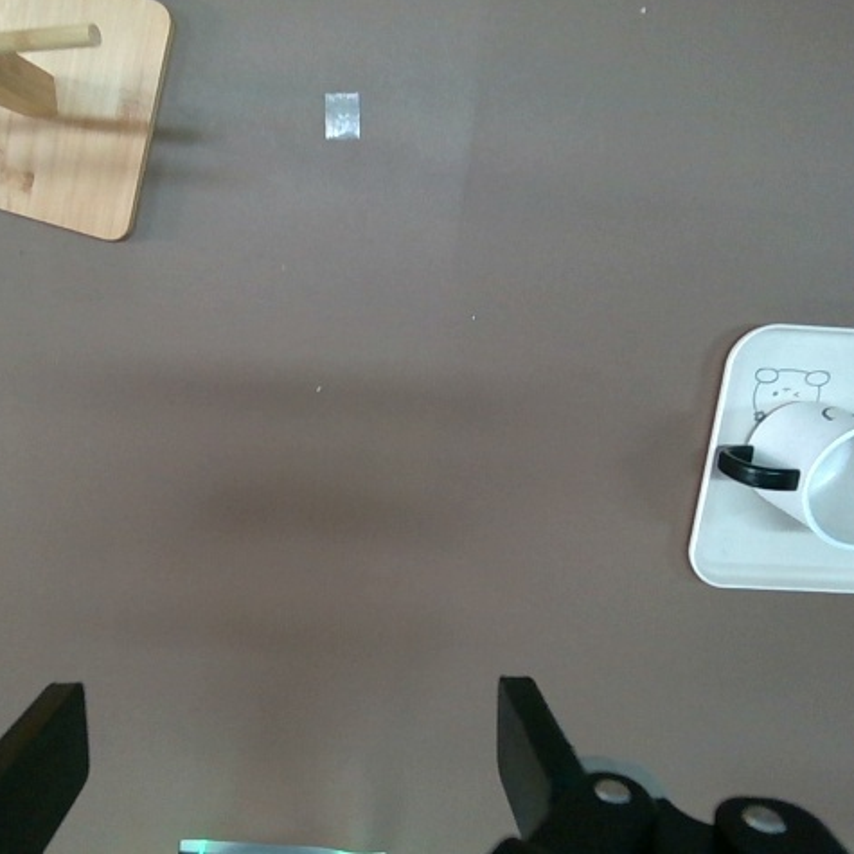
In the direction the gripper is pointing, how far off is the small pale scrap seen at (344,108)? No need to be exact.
Approximately 34 cm

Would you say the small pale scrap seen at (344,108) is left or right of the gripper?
Right

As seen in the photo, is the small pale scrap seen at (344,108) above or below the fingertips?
Above

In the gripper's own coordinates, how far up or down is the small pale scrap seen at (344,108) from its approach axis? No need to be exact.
26 cm up

